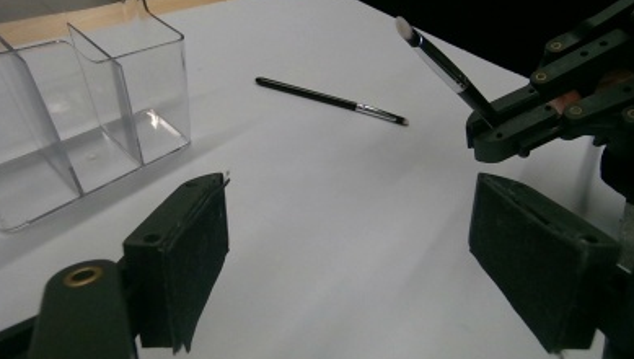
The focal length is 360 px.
> How much farther into the scene does the point at column 136, row 144 lie than the point at column 497, row 103 (millimetres)? Leave out the unit.
37
> whether the point at column 54, row 163 is farther from the viewer than the point at column 4, row 98
Yes.
> How far off is the point at column 541, row 191 from whoever took this picture (millimetres)? Leave out the unit.
309
